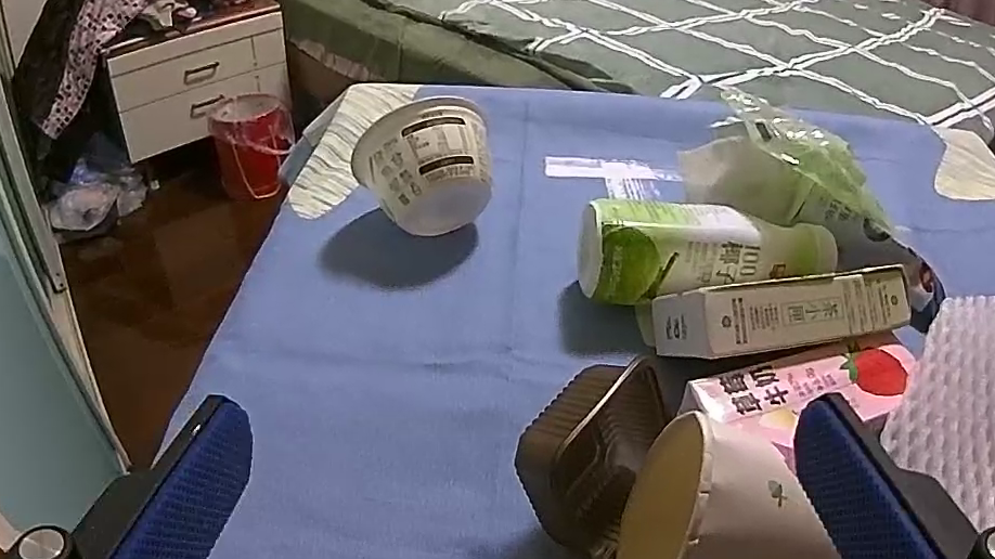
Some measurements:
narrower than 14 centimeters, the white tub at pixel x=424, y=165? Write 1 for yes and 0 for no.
1

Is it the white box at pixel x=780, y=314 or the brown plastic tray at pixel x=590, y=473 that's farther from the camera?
The white box is the farther one.

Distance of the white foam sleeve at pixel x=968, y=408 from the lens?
Around 22.1 centimeters.

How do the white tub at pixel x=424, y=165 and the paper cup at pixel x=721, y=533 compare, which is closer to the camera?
the paper cup

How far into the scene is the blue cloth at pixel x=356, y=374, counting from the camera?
About 32.6 centimeters from the camera.

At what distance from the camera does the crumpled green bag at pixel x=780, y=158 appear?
37.9 centimeters, roughly.

